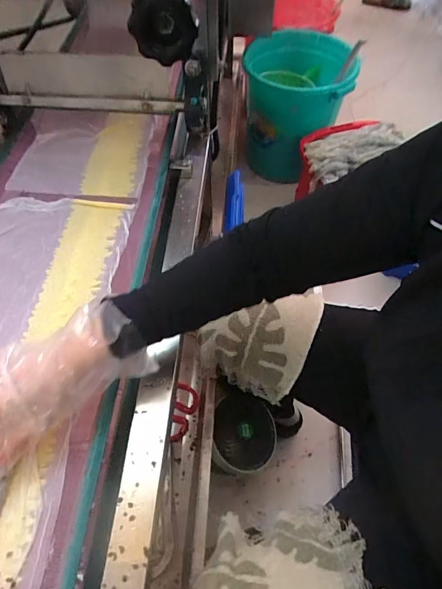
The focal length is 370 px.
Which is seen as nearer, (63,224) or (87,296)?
(87,296)

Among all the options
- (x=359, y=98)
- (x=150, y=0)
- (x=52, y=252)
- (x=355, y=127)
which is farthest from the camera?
(x=359, y=98)

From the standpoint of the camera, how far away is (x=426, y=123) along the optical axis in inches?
68.09

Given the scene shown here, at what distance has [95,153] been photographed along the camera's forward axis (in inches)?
23.92

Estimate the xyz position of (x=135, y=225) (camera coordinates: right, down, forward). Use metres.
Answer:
(-0.124, -0.100, 0.533)

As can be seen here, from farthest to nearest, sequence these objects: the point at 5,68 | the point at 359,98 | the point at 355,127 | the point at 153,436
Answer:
the point at 359,98 → the point at 355,127 → the point at 5,68 → the point at 153,436

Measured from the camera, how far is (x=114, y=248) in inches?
20.16

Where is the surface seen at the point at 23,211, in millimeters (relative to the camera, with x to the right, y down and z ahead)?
(-293, -123, 546)

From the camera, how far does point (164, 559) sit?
51.1cm

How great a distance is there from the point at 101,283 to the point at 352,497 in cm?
44.5

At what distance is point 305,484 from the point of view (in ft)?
2.637

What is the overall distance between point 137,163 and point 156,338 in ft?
1.153

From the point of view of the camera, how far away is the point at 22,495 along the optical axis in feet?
1.172

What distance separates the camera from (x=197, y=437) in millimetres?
620

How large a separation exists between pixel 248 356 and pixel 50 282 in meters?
0.283

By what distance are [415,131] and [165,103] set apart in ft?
5.081

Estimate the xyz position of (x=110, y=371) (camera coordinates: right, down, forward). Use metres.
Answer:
(-0.108, 0.075, 0.358)

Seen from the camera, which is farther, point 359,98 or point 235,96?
point 359,98

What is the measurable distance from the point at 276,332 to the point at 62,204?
367 mm

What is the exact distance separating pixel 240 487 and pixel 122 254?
23.55 inches

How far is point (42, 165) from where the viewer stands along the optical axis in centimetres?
58.4

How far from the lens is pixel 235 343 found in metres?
0.499

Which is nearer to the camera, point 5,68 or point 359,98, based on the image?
point 5,68
